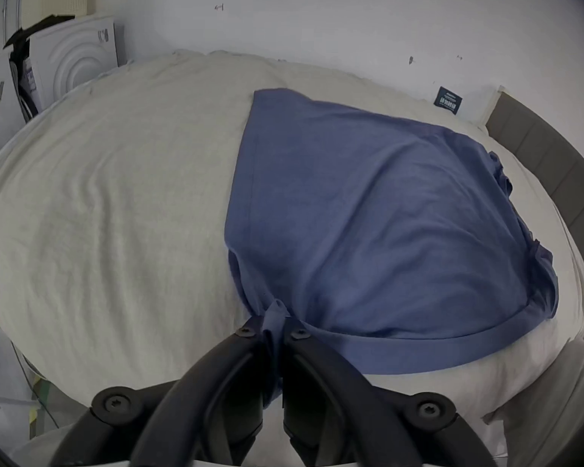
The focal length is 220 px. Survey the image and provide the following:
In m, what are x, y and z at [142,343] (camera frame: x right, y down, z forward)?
(-0.101, 0.078, 0.113)

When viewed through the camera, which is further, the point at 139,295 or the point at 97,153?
the point at 97,153

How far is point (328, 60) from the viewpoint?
0.820m

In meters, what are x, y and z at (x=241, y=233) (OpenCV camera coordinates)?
(-0.040, 0.000, 0.171)

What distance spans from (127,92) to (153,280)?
51.0 centimetres

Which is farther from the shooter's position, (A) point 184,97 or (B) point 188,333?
(A) point 184,97

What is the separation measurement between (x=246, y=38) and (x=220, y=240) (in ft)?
3.690

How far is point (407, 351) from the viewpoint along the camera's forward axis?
136mm

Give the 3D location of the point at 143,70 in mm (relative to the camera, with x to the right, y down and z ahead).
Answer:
(-506, -562, 477)

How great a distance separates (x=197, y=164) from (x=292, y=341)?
0.209 metres

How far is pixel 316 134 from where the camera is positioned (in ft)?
0.912

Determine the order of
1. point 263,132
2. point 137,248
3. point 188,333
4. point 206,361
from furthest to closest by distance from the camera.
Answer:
point 263,132, point 137,248, point 188,333, point 206,361

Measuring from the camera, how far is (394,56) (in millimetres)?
753

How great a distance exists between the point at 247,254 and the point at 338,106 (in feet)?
1.101

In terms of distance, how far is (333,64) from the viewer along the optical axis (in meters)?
0.835

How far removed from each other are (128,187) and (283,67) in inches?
26.90

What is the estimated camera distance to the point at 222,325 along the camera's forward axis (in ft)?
0.443

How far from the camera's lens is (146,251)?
148mm

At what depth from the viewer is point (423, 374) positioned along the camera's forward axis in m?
0.139

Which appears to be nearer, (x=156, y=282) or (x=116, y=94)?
(x=156, y=282)

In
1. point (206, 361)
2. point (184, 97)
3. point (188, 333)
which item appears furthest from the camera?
point (184, 97)

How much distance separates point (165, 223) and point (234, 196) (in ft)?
0.222

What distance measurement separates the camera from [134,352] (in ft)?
0.353
